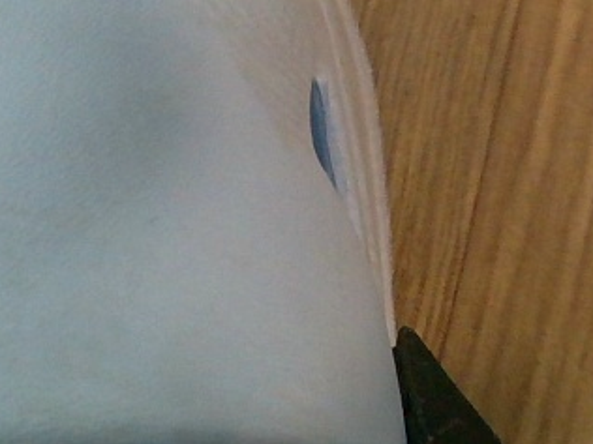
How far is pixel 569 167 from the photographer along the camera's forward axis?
0.134m

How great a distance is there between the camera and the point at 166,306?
0.208ft

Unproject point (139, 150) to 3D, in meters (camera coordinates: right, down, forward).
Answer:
(-0.014, -0.006, 0.067)

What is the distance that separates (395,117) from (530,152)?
0.026 metres

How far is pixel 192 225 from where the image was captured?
0.067 meters

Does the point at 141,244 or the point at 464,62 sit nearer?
the point at 141,244

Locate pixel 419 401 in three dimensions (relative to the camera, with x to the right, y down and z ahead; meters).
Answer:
(0.013, 0.019, 0.080)

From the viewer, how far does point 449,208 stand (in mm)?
132

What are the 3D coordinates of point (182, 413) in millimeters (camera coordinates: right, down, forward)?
(-9, 16, 62)

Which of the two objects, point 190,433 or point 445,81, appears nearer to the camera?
point 190,433

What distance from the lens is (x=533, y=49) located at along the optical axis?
0.138m

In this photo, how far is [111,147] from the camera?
67 mm

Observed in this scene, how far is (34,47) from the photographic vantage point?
0.223 feet

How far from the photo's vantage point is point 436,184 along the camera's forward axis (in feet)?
0.436

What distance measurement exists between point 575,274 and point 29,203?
0.099 metres

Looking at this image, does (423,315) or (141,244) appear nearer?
(141,244)

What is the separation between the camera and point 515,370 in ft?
0.423
